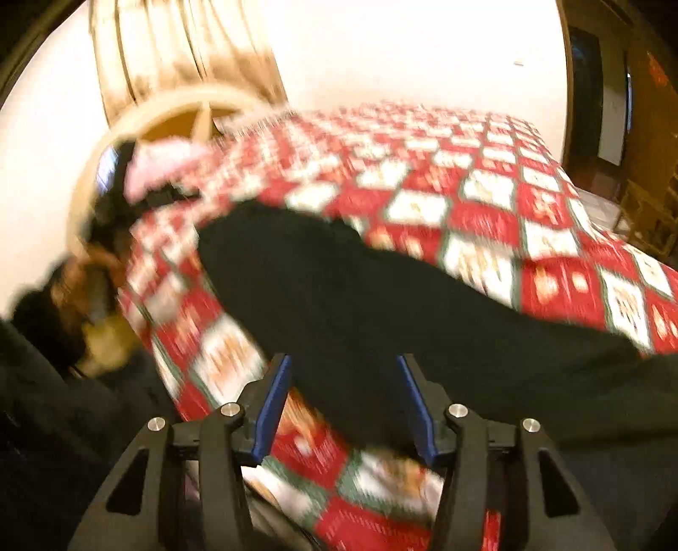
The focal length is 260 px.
Does this frame include the pants? (Y/N)
=> Y
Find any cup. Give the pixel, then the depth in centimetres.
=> No cup in view, so I can't say.
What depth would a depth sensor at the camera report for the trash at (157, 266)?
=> I'd need a view that shows the trash, and this one doesn't.
